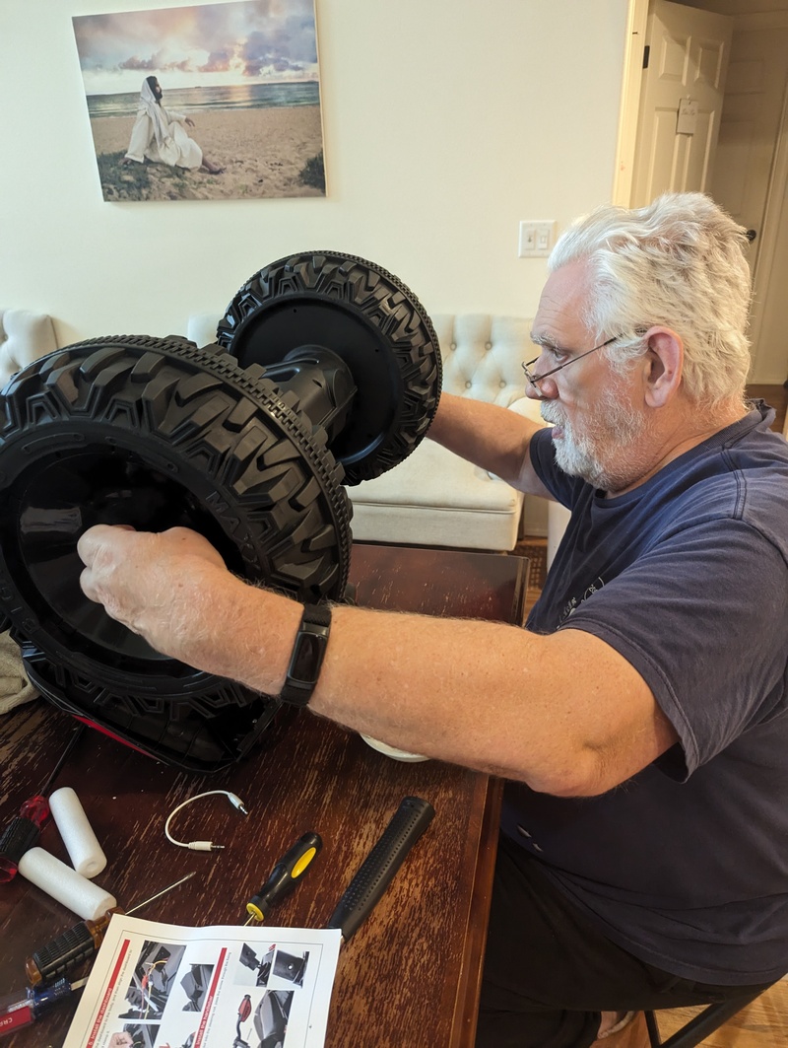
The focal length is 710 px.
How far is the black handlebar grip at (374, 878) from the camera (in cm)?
70.3
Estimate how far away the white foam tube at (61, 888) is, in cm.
68.8
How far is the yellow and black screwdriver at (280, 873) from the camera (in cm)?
69.3
